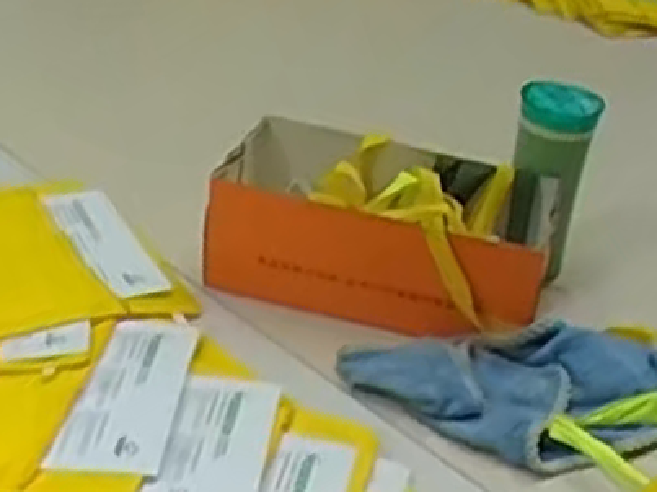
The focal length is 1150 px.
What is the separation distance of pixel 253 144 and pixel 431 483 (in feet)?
1.39

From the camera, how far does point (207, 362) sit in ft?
3.15

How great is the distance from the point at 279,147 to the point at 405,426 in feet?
1.12

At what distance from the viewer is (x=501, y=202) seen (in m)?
1.09

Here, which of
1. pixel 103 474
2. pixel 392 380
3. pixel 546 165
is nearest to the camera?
pixel 103 474

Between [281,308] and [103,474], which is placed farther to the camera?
[281,308]

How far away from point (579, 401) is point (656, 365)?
9.6 cm

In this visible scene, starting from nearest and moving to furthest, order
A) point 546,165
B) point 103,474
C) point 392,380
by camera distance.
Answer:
point 103,474 < point 392,380 < point 546,165

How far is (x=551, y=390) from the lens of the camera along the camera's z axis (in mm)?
954

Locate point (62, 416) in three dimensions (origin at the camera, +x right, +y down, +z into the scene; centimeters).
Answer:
(-19.4, 12.5, 85.2)

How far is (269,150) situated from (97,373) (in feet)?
1.06

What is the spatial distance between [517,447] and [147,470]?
0.940 feet

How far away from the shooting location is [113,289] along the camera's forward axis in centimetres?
101.4

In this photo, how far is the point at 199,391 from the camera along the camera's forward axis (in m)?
0.90

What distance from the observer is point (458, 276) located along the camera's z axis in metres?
0.98

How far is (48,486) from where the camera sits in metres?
0.78

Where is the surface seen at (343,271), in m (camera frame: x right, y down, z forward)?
(0.013, 0.022, 1.023)

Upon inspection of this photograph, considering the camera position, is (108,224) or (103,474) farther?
(108,224)

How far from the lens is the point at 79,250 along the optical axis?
1073mm

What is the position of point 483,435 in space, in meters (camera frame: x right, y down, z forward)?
(0.123, 0.150, 0.906)

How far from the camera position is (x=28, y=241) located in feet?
3.58

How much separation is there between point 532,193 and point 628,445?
10.35 inches

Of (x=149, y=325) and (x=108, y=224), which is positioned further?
(x=108, y=224)
